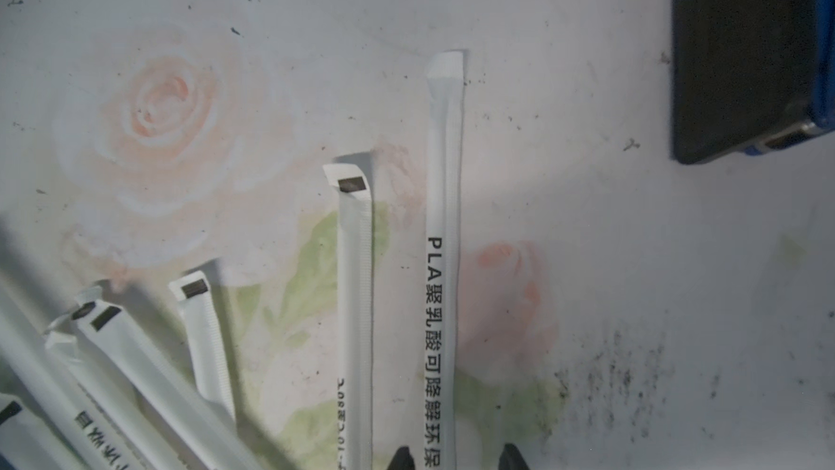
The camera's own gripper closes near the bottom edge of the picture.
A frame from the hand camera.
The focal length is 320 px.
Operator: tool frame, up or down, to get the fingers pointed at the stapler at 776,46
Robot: up
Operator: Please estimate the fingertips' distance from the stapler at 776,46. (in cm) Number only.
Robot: 14.5
